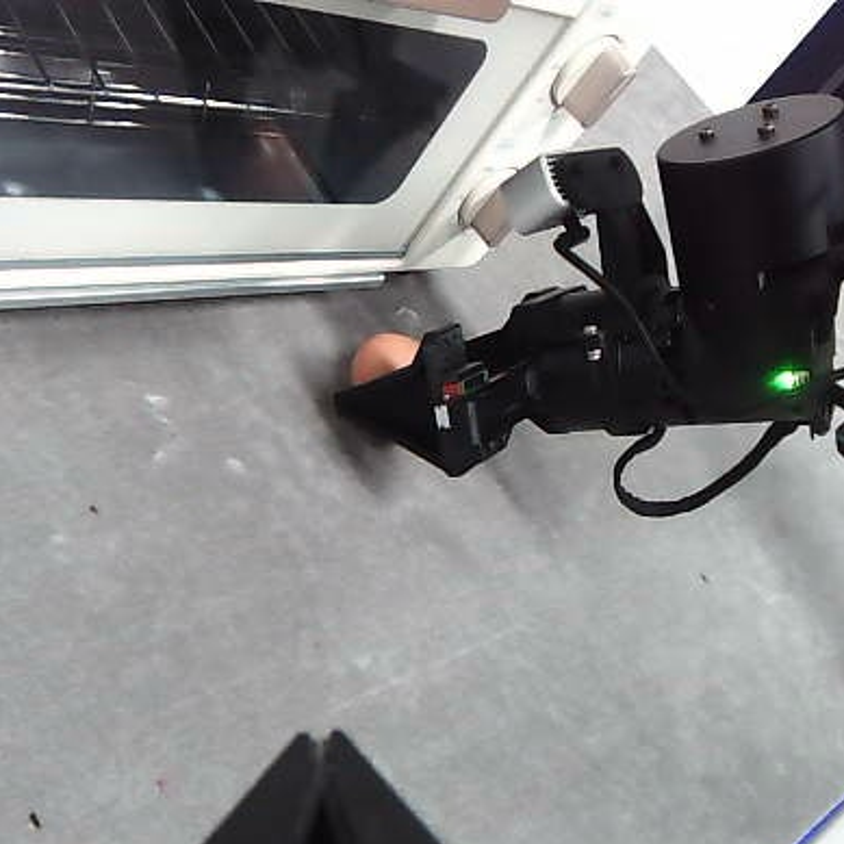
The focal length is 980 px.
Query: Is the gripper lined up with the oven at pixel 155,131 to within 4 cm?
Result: no
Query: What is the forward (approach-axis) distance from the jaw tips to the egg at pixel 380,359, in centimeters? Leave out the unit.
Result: 37.3
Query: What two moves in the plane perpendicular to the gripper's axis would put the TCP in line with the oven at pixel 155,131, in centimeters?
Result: left by 6.3 / up by 7.9
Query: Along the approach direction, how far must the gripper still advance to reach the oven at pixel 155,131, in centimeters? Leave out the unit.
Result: 28.8
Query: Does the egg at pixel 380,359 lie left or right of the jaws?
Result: right
